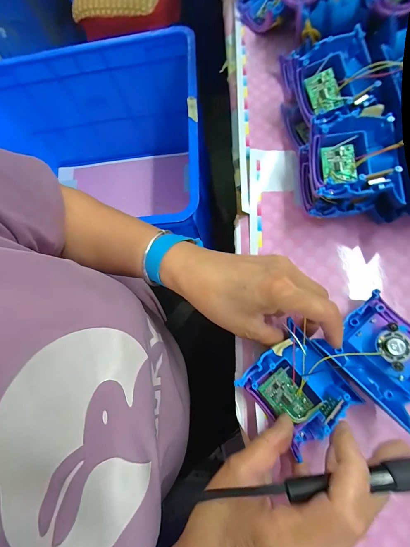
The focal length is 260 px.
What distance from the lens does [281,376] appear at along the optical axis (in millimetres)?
240

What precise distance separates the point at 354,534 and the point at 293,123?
37.5cm

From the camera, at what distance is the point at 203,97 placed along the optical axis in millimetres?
1185

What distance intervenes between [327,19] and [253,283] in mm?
336

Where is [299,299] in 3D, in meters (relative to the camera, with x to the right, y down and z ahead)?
(0.074, 0.020, 0.201)

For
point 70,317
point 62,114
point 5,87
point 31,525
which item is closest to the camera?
point 31,525

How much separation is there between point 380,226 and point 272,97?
222 millimetres

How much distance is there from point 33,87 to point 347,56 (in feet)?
2.472

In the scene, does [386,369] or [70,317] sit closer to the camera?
[70,317]

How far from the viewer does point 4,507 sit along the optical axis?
0.423 ft

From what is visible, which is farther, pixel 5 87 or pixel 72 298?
pixel 5 87

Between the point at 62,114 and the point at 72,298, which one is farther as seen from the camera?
the point at 62,114

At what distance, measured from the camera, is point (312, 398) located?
23.7cm

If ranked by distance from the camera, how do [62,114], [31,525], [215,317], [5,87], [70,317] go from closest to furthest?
1. [31,525]
2. [70,317]
3. [215,317]
4. [5,87]
5. [62,114]

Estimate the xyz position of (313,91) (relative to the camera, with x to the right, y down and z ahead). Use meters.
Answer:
(0.121, -0.202, 0.287)

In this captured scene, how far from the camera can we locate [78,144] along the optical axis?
856 millimetres

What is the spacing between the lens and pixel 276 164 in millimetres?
318

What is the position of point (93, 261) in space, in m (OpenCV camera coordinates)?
(-0.121, -0.013, 0.280)

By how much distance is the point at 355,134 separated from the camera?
25.4cm

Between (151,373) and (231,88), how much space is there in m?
0.397

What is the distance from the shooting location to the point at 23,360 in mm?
163

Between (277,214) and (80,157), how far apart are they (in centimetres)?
85.7

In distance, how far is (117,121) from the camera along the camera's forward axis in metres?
0.779
